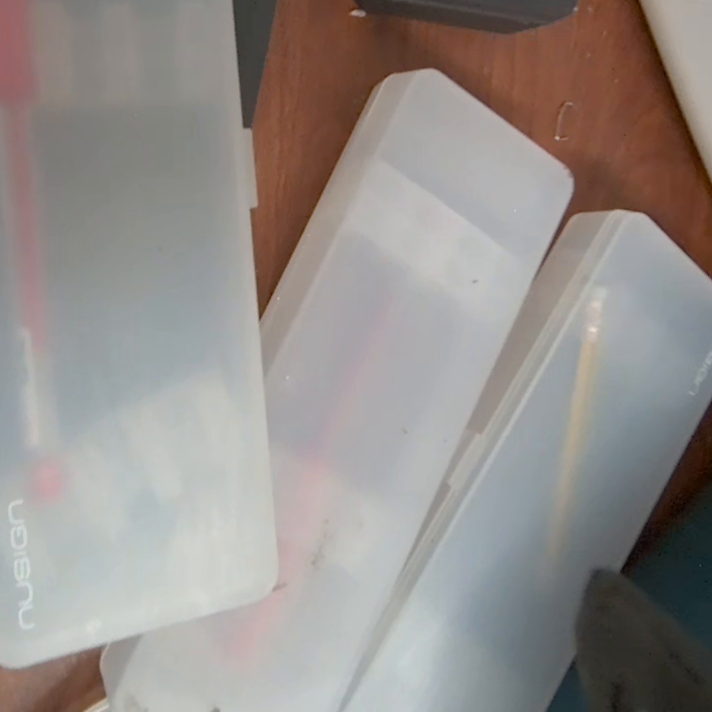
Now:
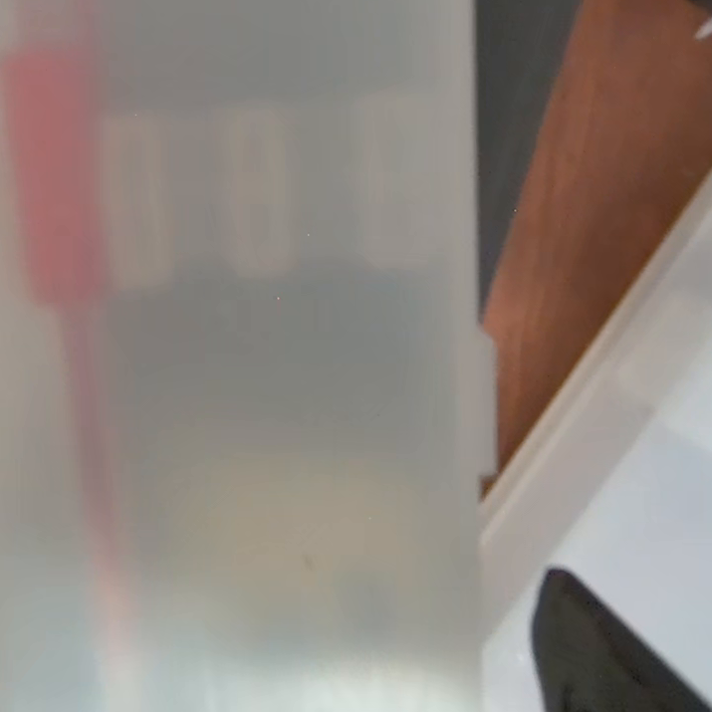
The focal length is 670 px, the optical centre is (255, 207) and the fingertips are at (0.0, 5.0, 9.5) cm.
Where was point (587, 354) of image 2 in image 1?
[311, 208]
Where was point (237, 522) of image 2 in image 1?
[112, 239]
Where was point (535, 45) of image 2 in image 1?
[263, 11]
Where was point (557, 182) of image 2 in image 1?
[285, 106]
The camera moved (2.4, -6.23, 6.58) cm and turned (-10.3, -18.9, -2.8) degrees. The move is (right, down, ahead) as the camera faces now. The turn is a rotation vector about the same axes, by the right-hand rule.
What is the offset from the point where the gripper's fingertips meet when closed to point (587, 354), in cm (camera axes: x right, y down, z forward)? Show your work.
Same point in image 1: (311, 208)
Lens distortion: small
Corrected for the turn = (311, 208) rotated by (10.3, 18.9, 2.8) degrees = (555, 89)
Shift in y = 89 - 354 = -265 px
Pixels from centre = 89 - 207 = -118 px
Depth = (focal length × move down - pixels from centre × move ahead) / shift = (670 × (-6.23) - (-118) × 6.58) / (-265) = (-4174.1 - (-776.44)) / (-265) = -3397.66 / (-265) = 12.8 cm
Right of the camera ≈ 6.4 cm
Down from the camera ≈ 2.6 cm
From the fingertips = (right, down, depth) - fingertips = (6.4, 2.6, 12.8) - (0.0, 5.0, 9.5) = (6.4, -2.4, 3.3) cm
Between the fingers? no
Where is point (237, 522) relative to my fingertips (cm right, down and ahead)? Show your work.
Same point in image 1: (112, 239)
Lens distortion: small
Corrected for the turn = (112, 239) rotated by (10.3, 18.9, 2.8) degrees = (337, 116)
Shift in y = 116 - 522 = -406 px
Pixels from centre = 116 - 207 = -91 px
Depth = (focal length × move down - pixels from centre × move ahead) / shift = (670 × (-6.23) - (-91) × 6.58) / (-406) = (-4174.1 - (-598.78)) / (-406) = -3575.32 / (-406) = 8.8 cm
Right of the camera ≈ -0.2 cm
Down from the camera ≈ 3.9 cm
From the fingertips = (right, down, depth) - fingertips = (-0.2, 3.9, 8.8) - (0.0, 5.0, 9.5) = (-0.2, -1.1, -0.7) cm
Between the fingers? maybe
